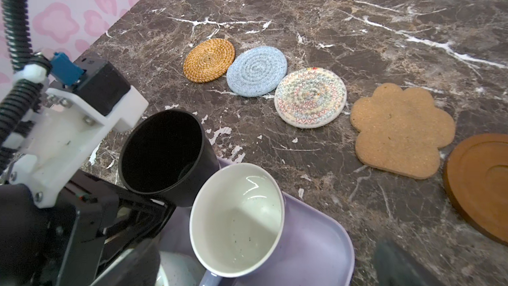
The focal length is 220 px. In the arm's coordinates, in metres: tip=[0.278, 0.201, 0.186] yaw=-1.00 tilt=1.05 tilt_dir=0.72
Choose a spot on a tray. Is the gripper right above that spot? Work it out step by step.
Tray: at (303, 279)
Going straight down, the gripper lands at: (302, 264)
Gap right in the picture ≈ 0.000 m
Gap up in the picture ≈ -0.013 m
Picture right, in the arm's axes = (cos(yaw), sin(yaw)) = (cos(-1.00), sin(-1.00)) = (0.540, -0.841)
Picture up, in the arm's axes = (-sin(yaw), cos(yaw)) = (0.841, 0.540)
Move = gap right * picture right + gap up * picture up = 0.000 * (0.540, -0.841) + (-0.013) * (0.841, 0.540) = (-0.011, -0.007) m
Goal = tip + move = (0.278, 0.201) + (-0.011, -0.007) = (0.267, 0.194) m
Length of the move = sqrt((-0.011)^2 + (-0.007)^2) = 0.013 m
Lined up (within 0.02 m)? 0.013 < 0.02, so yes
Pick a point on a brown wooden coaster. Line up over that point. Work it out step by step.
Brown wooden coaster: at (210, 58)
Going straight down, the gripper lands at: (302, 264)
Gap right in the picture ≈ -0.145 m
Gap up in the picture ≈ 0.321 m
Picture right, in the arm's axes = (cos(yaw), sin(yaw)) = (cos(-1.00), sin(-1.00)) = (0.540, -0.841)
Picture up, in the arm's axes = (-sin(yaw), cos(yaw)) = (0.841, 0.540)
Move = gap right * picture right + gap up * picture up = -0.145 * (0.540, -0.841) + 0.321 * (0.841, 0.540) = (0.192, 0.295) m
Goal = tip + move = (0.278, 0.201) + (0.192, 0.295) = (0.470, 0.496) m
Length of the move = sqrt(0.192^2 + 0.295^2) = 0.352 m
Lined up before moving (within 0.02 m)? 0.352 >= 0.02, so no
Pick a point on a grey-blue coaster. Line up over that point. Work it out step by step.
Grey-blue coaster: at (257, 70)
Going straight down, the gripper lands at: (302, 264)
Gap right in the picture ≈ -0.052 m
Gap up in the picture ≈ 0.270 m
Picture right, in the arm's axes = (cos(yaw), sin(yaw)) = (cos(-1.00), sin(-1.00)) = (0.540, -0.841)
Picture up, in the arm's axes = (-sin(yaw), cos(yaw)) = (0.841, 0.540)
Move = gap right * picture right + gap up * picture up = -0.052 * (0.540, -0.841) + 0.270 * (0.841, 0.540) = (0.199, 0.190) m
Goal = tip + move = (0.278, 0.201) + (0.199, 0.190) = (0.477, 0.391) m
Length of the move = sqrt(0.199^2 + 0.190^2) = 0.275 m
Lined up before moving (within 0.02 m)? 0.275 >= 0.02, so no
